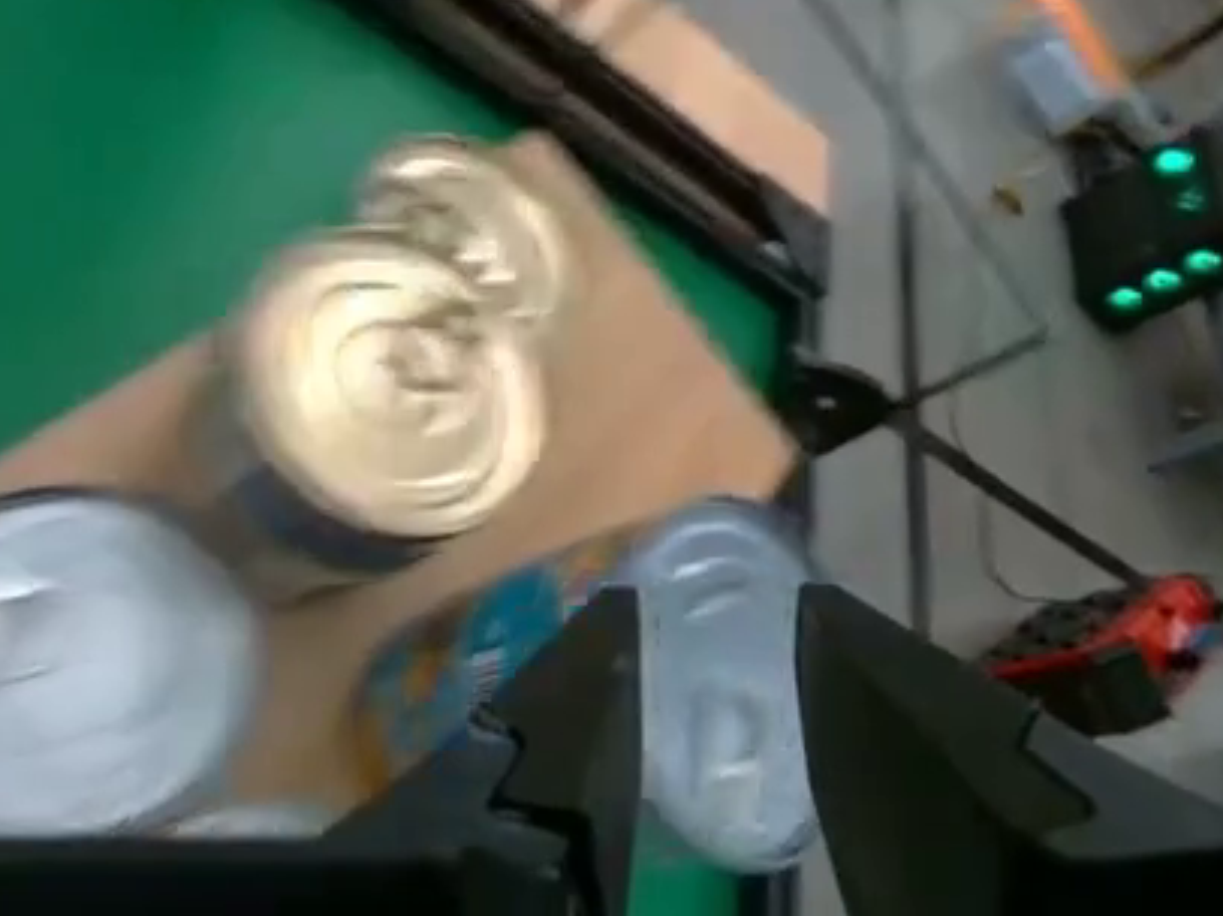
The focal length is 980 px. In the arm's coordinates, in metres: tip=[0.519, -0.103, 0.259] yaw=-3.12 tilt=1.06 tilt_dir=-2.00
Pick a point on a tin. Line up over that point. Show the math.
Tin: pixel (58, 643)
Going straight down, the gripper lands at: (119, 886)
Gap right in the image ≈ -0.041 m
Gap up in the image ≈ 0.041 m
Image right, in the arm's axes = (cos(yaw), sin(yaw)) = (cos(-3.12), sin(-3.12)) = (-1.000, -0.022)
Image up, in the arm's axes = (-sin(yaw), cos(yaw)) = (0.022, -1.000)
Move = gap right * image right + gap up * image up = -0.041 * (-1.000, -0.022) + 0.041 * (0.022, -1.000) = (0.042, -0.040) m
Goal = tip + move = (0.519, -0.103) + (0.042, -0.040) = (0.561, -0.143) m
Distance to move = sqrt(0.042^2 + (-0.040)^2) = 0.058 m
Lined up before moving (within 0.02 m)? 0.058 >= 0.02, so no
